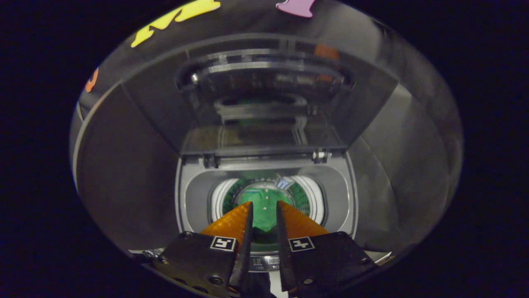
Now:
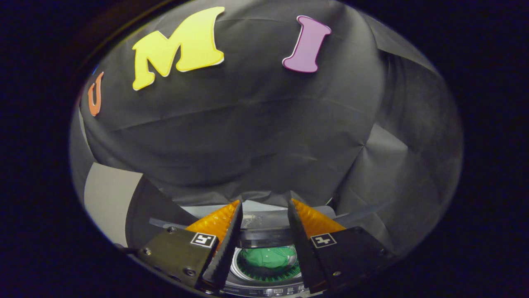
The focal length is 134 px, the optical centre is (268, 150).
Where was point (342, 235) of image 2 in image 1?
on the gripper
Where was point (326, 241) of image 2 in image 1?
on the gripper
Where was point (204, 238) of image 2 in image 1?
on the gripper
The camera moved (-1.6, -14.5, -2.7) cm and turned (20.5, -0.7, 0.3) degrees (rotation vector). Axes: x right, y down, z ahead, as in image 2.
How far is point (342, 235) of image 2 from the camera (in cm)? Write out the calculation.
Match in image 1: it moves with the camera, so can't triangulate
Estimated depth: about 6.2 cm
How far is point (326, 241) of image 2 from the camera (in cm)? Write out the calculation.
Match in image 1: it moves with the camera, so can't triangulate
Estimated depth: about 5.9 cm
